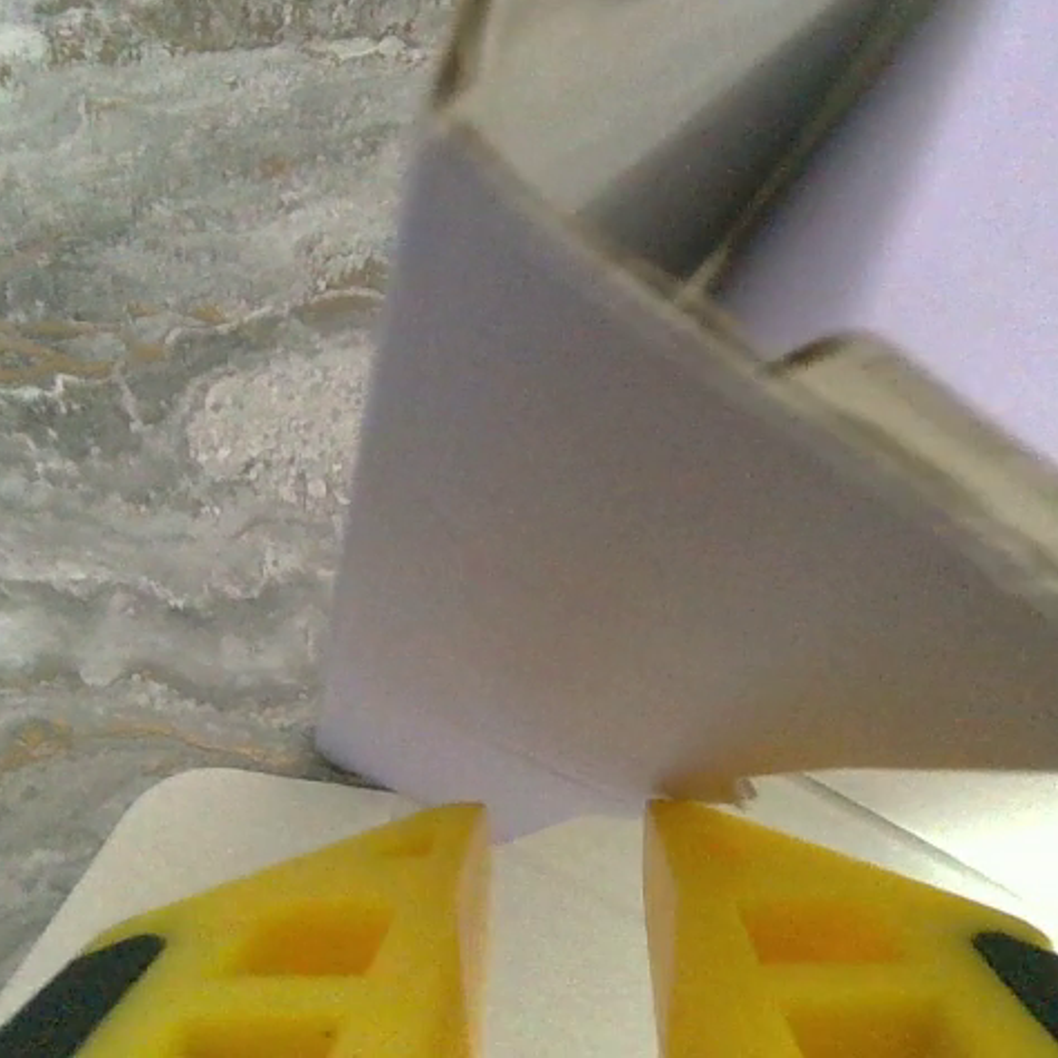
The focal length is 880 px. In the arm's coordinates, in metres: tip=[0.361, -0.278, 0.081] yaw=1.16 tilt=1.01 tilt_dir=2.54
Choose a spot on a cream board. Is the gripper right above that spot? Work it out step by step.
Cream board: at (568, 992)
Spot straight below the gripper: (453, 920)
Error right in the picture ≈ 0.020 m
Error up in the picture ≈ -0.010 m
Picture right, in the arm's axes = (cos(yaw), sin(yaw)) = (cos(1.16), sin(1.16)) = (0.399, 0.917)
Picture up, in the arm's axes = (-sin(yaw), cos(yaw)) = (-0.917, 0.399)
Move = error right * picture right + error up * picture up = 0.020 * (0.399, 0.917) + (-0.010) * (-0.917, 0.399) = (0.017, 0.014) m
Target = tip + move = (0.361, -0.278) + (0.017, 0.014) = (0.378, -0.264) m
Length of the move = sqrt(0.017^2 + 0.014^2) = 0.022 m
Lined up (within 0.02 m)? 0.022 >= 0.02, so no
